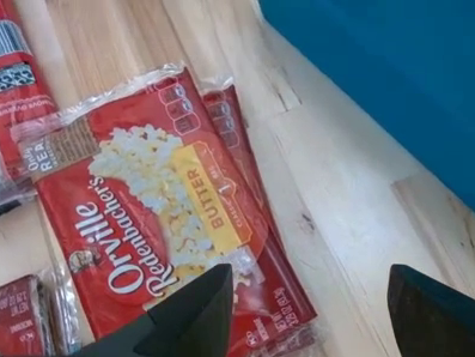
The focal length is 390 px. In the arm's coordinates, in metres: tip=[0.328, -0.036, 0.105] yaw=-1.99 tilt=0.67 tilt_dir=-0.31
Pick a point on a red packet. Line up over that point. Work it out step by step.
Red packet: pixel (158, 225)
Where the gripper would land: (312, 304)
Error right in the picture ≈ -0.079 m
Error up in the picture ≈ 0.039 m
Picture right, in the arm's axes = (cos(yaw), sin(yaw)) = (cos(-1.99), sin(-1.99)) = (-0.407, -0.913)
Picture up, in the arm's axes = (-sin(yaw), cos(yaw)) = (0.913, -0.407)
Move = error right × picture right + error up × picture up = -0.079 × (-0.407, -0.913) + 0.039 × (0.913, -0.407) = (0.068, 0.056) m
Goal = tip + move = (0.328, -0.036) + (0.068, 0.056) = (0.396, 0.020) m
Length of the move = √(0.068² + 0.056²) = 0.088 m
Lined up already (within 0.02 m)? 0.088 ≥ 0.02, so no
